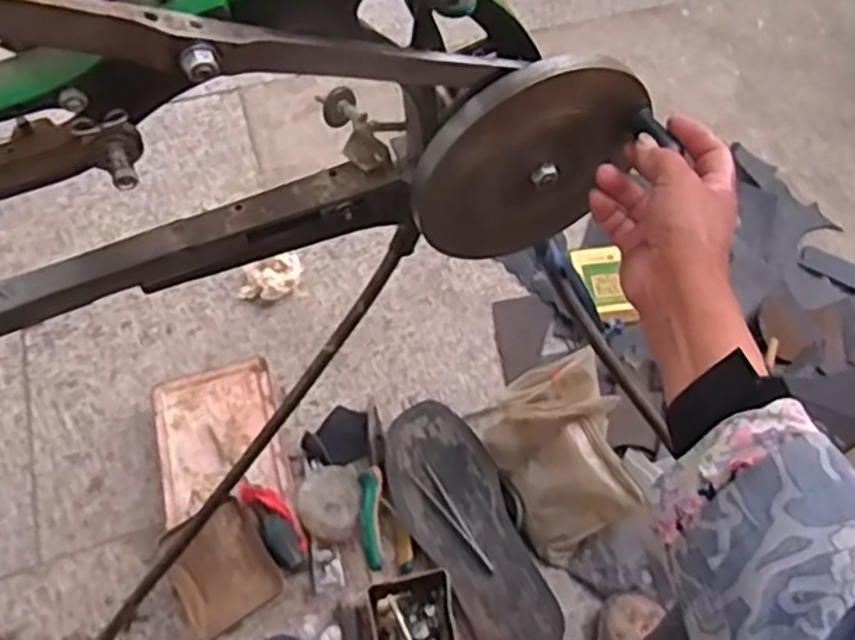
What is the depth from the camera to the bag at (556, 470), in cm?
83.9
